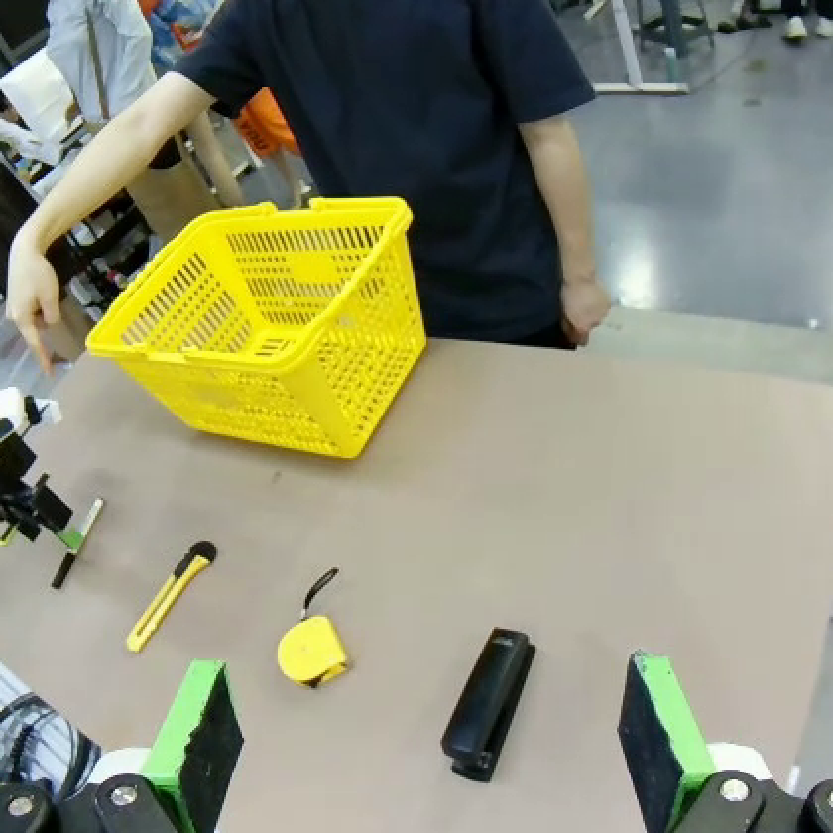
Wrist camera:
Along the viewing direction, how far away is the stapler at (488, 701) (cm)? 51.9
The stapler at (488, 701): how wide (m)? 0.043
